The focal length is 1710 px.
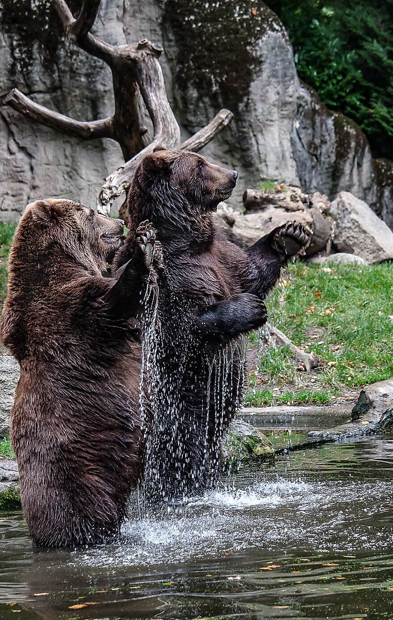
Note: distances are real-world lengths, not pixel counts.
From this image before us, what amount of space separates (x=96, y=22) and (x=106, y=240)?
23706 millimetres

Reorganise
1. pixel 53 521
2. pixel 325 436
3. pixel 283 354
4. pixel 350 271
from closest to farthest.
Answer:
pixel 53 521, pixel 325 436, pixel 283 354, pixel 350 271

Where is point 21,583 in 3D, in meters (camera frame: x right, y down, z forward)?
(-0.86, 1.34, 8.41)

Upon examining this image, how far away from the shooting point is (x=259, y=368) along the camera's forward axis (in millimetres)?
21645

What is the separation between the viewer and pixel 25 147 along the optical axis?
35674 millimetres

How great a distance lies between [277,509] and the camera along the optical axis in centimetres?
1051

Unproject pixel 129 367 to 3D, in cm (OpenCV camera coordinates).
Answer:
(-41, 36, 1057)

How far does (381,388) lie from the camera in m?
16.7

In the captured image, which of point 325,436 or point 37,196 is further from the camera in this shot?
point 37,196

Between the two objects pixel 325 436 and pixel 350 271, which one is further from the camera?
pixel 350 271

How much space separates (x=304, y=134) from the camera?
35.7 meters

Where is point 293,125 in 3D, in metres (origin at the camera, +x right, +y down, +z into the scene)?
(1.99, -3.76, 35.01)

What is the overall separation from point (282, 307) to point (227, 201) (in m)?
10.00

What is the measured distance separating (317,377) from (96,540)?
1144 cm

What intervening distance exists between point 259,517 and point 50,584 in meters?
2.27

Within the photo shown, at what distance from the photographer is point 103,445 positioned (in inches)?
398

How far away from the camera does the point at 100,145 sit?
35.6 m

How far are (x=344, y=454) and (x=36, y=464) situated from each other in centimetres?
462

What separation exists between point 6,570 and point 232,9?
26403 mm

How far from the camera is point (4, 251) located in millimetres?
28650

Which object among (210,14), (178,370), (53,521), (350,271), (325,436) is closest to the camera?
(53,521)

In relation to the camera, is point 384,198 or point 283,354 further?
point 384,198

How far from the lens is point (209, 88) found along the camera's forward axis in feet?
114
